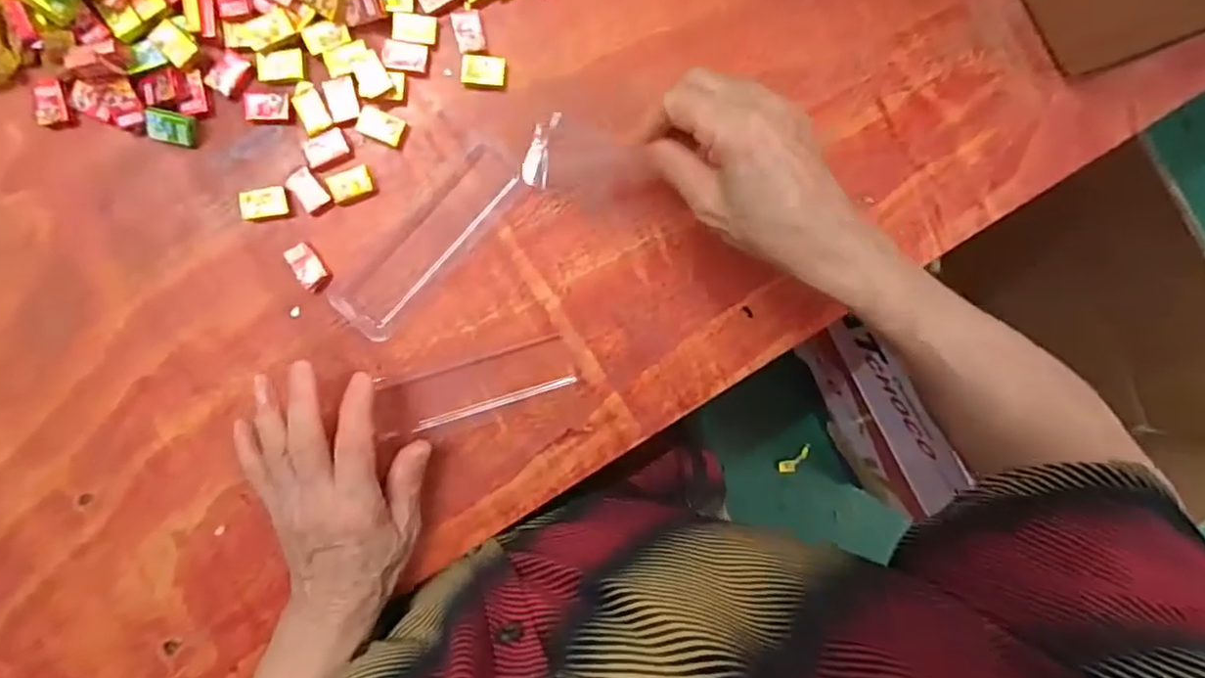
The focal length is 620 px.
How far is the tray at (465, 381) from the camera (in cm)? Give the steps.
Edge pixels: (376, 416), (573, 363)
Real span ≈ 12.4 cm
Apparent span = √((573 − 376)² + (416 − 363)²) = 204 px
Distance = focal length × real span ÷ apparent span = 620 × 12.4 ÷ 204 = 37.7 cm
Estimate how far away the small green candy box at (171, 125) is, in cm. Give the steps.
Edge pixels: (144, 122), (198, 134)
Real span ≈ 3.2 cm
Apparent span = √((198 − 144)² + (134 − 122)²) = 55 px
Distance = focal length × real span ÷ apparent span = 620 × 3.2 ÷ 55 = 36.1 cm
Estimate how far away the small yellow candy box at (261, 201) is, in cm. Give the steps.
Edge pixels: (239, 209), (288, 200)
Real span ≈ 3.0 cm
Apparent span = √((288 − 239)² + (209 − 200)²) = 50 px
Distance = focal length × real span ÷ apparent span = 620 × 3.0 ÷ 50 = 37.2 cm
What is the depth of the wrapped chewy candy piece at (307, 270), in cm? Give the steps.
Edge pixels: (294, 246), (321, 289)
Real span ≈ 3.0 cm
Apparent span = √((321 − 294)² + (289 − 246)²) = 51 px
Distance = focal length × real span ÷ apparent span = 620 × 3.0 ÷ 51 = 36.5 cm
